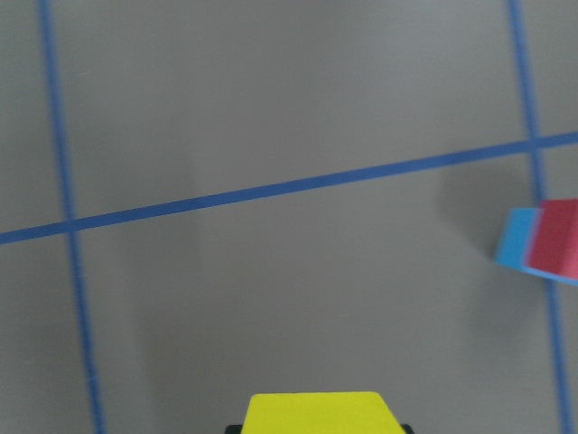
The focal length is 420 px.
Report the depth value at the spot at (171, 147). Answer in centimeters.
36.6 centimeters
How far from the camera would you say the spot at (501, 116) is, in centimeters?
35.1 centimeters
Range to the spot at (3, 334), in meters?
0.378 meters
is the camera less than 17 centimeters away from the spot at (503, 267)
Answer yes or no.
no
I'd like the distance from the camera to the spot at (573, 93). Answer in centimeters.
34.8 centimeters
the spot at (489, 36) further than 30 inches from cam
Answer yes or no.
no
